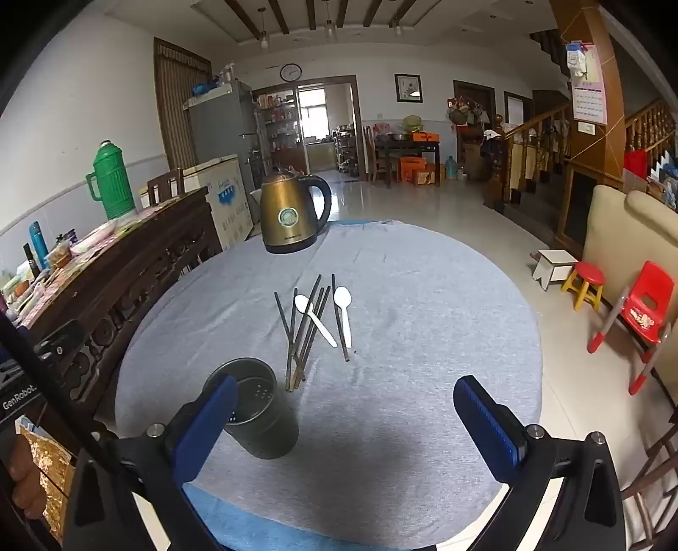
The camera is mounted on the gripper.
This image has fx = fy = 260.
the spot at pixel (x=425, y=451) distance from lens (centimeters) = 25.8
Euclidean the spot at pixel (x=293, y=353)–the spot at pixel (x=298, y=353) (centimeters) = 0.8
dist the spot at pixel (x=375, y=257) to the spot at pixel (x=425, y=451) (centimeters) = 48.5
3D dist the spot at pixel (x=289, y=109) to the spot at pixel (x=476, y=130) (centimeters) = 365.0
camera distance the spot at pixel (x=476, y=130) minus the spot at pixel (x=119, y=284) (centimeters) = 346.9
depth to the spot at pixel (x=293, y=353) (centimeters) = 41.3
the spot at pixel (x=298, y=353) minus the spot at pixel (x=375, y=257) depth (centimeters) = -23.8
